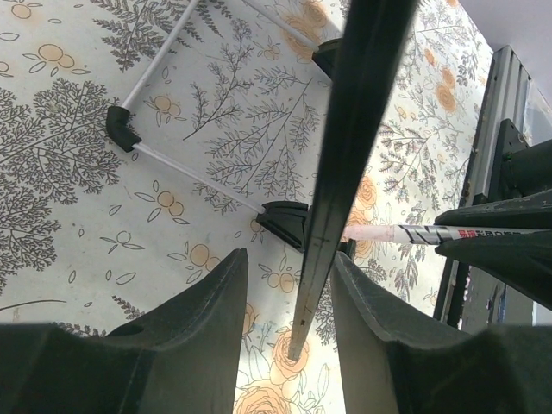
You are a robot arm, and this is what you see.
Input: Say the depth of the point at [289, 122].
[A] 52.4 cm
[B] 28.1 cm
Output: B
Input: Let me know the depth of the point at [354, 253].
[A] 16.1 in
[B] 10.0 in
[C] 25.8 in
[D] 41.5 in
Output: B
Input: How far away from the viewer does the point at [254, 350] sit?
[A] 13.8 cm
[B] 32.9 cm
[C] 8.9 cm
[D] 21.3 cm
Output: D
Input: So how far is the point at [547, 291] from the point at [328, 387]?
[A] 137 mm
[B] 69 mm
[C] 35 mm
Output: A
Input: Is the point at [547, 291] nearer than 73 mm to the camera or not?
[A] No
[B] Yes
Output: A
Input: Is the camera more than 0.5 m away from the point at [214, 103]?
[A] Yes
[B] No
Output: B
